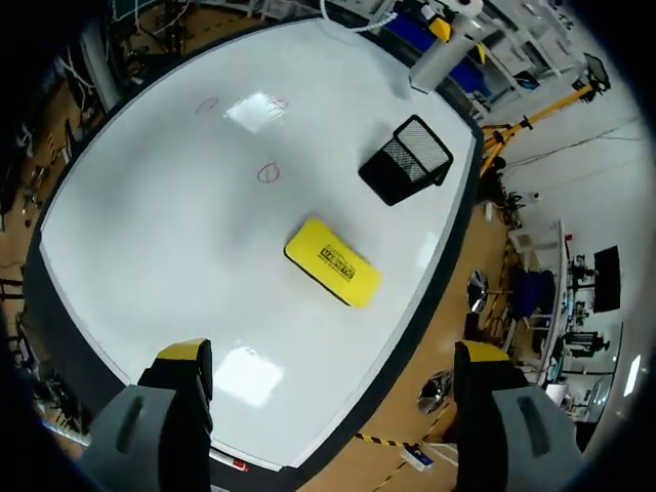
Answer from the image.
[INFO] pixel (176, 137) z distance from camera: 0.206 meters.
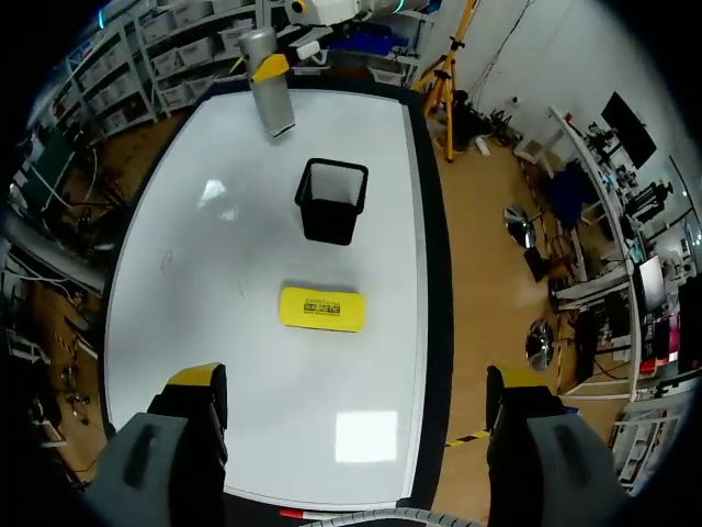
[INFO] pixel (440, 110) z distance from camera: 1.751 meters.
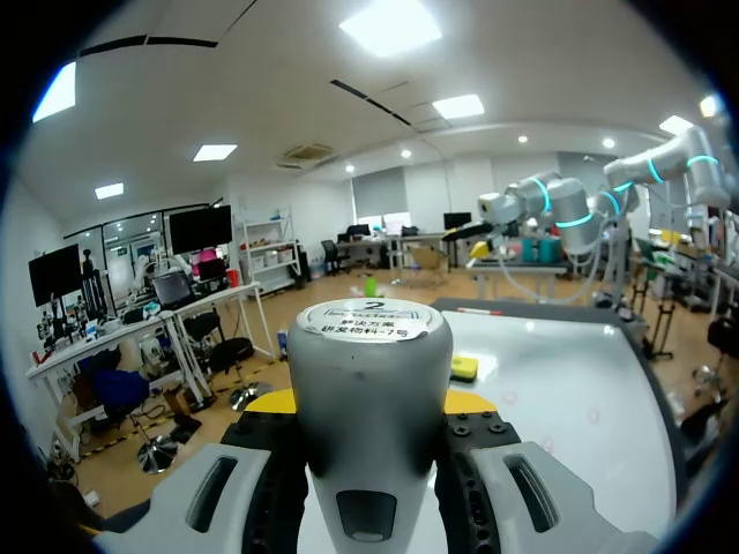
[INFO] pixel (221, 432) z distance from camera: 1.130 meters.
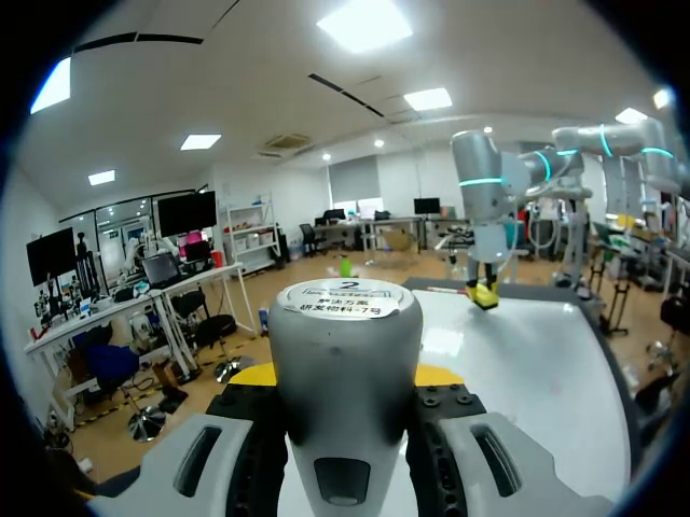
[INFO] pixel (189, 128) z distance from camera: 2.151 meters.
